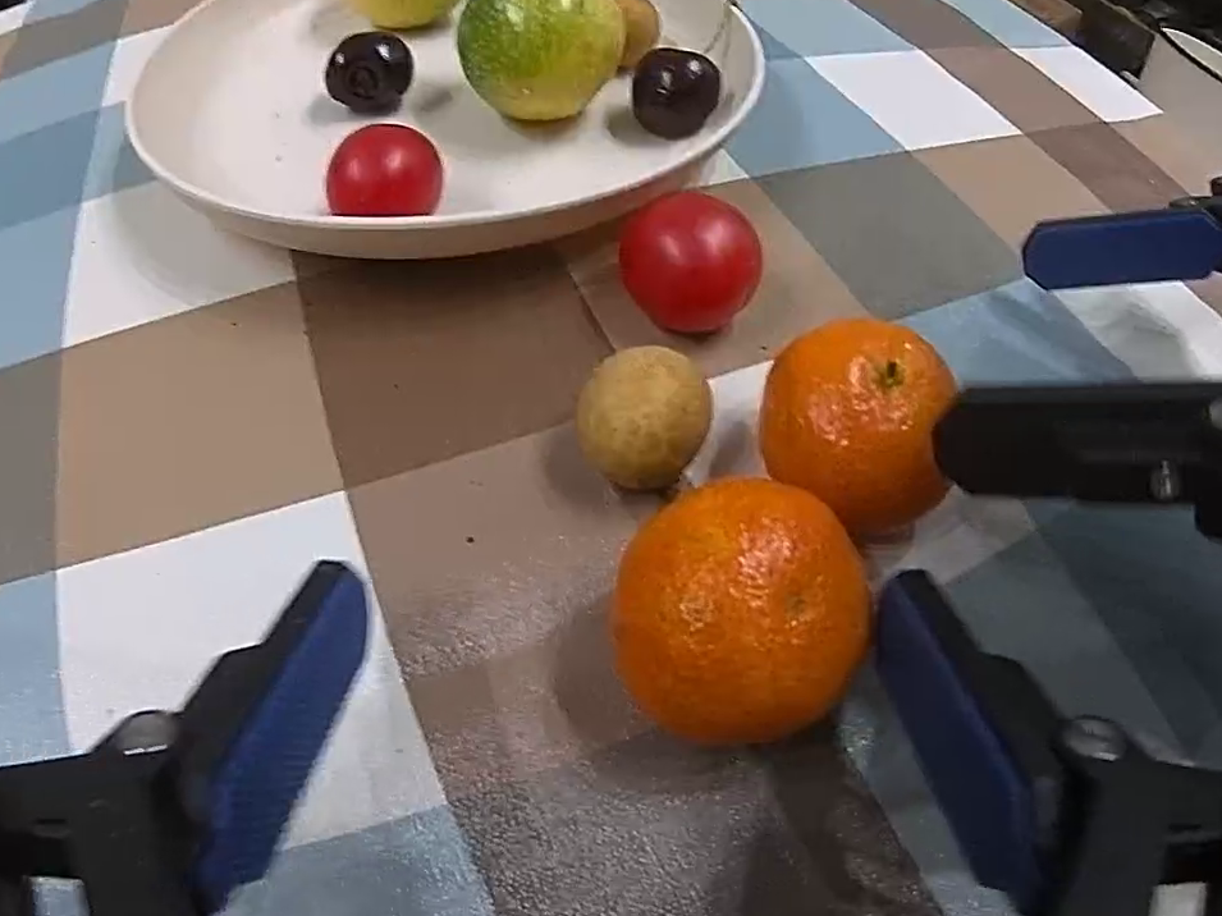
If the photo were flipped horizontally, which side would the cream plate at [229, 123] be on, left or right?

right

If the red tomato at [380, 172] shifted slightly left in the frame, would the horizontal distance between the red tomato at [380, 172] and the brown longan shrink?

no

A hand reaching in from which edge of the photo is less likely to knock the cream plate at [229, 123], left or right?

right

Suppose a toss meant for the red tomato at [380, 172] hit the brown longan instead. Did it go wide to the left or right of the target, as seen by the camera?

right

